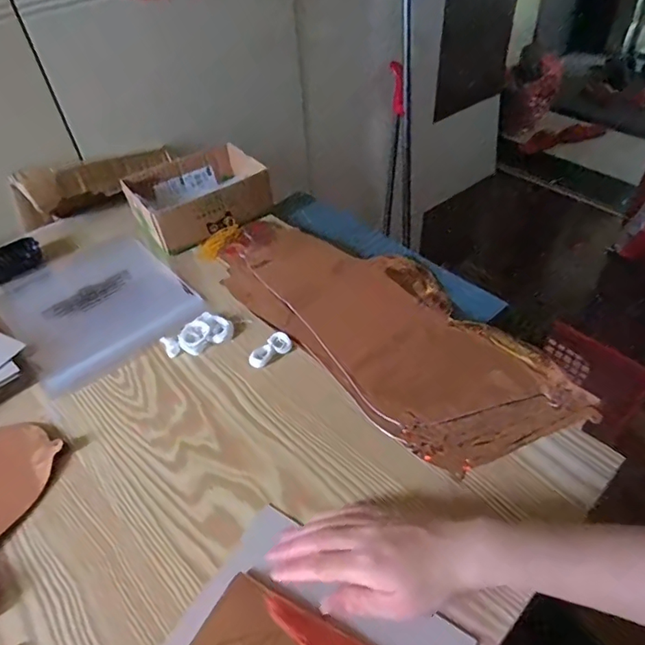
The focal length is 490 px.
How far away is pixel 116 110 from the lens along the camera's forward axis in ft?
2.464

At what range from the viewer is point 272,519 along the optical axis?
428 mm

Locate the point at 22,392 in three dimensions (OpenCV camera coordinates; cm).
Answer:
(-33.5, 7.8, 55.2)

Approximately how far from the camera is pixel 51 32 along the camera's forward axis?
669 millimetres

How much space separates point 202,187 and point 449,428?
1.810ft

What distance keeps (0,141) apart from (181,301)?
1.237 feet

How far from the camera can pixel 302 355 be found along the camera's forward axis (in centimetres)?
55.5

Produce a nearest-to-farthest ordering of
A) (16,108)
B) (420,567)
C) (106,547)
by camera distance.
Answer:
(420,567) < (106,547) < (16,108)

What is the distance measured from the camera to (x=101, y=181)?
783mm

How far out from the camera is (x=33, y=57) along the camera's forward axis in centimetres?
68.5

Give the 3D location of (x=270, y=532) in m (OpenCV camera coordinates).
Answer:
(-0.044, 0.178, 0.419)

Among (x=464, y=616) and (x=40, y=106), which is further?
(x=40, y=106)

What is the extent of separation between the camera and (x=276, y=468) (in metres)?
0.465

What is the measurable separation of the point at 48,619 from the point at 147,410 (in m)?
0.193

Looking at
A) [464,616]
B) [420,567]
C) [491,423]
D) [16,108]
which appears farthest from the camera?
[16,108]

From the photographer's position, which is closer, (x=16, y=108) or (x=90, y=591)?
(x=90, y=591)

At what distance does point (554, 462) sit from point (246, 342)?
13.49 inches

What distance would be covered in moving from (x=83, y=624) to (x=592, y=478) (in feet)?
1.442

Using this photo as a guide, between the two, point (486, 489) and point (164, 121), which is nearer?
point (486, 489)

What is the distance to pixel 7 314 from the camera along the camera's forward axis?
0.652m

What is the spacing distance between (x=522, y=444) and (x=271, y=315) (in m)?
0.312

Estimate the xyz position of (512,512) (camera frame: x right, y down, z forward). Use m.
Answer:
(0.165, 0.164, 0.427)

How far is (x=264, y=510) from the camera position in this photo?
0.436m
